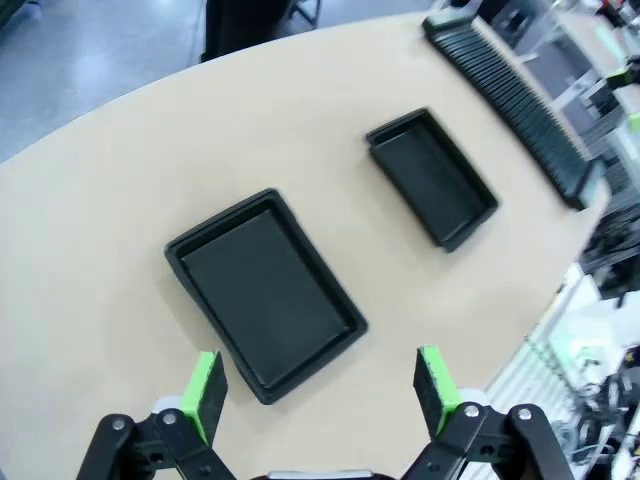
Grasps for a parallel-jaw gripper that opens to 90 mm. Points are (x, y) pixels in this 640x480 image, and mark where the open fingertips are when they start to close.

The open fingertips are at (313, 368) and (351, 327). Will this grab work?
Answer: No

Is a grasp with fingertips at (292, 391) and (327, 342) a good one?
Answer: No

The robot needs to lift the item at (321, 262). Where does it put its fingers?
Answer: [[203, 334], [230, 317]]

